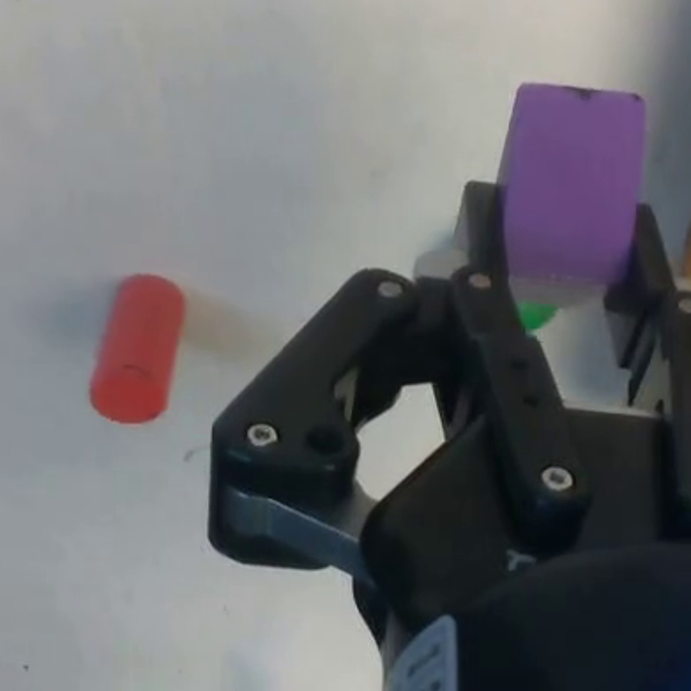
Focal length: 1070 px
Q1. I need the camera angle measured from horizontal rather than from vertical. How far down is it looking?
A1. roughly 50 deg

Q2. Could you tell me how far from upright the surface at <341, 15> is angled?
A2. roughly 90 deg

